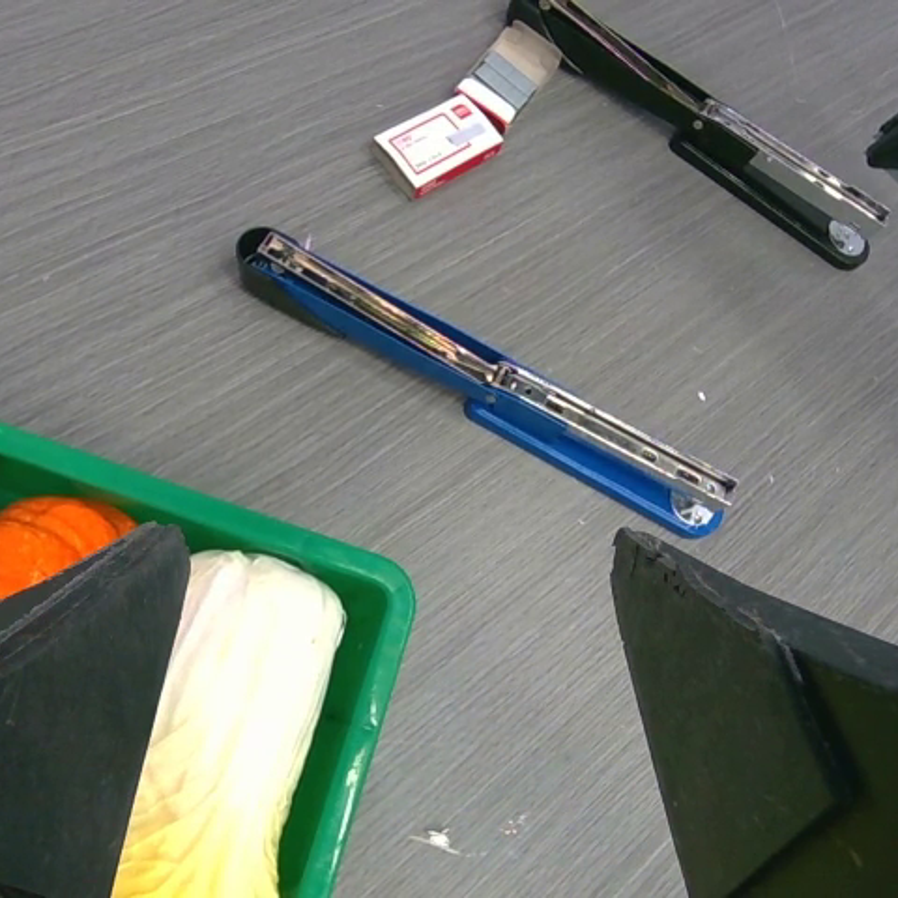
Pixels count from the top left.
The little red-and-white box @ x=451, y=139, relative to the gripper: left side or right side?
right
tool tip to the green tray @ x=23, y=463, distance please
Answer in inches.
7.2 in
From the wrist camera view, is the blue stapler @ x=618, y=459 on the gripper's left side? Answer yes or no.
no
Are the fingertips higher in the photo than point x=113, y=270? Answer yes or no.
no
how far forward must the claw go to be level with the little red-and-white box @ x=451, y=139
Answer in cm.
32.5 cm
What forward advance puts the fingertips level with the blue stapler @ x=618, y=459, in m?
0.158 m
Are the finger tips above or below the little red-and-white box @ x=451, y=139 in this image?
below
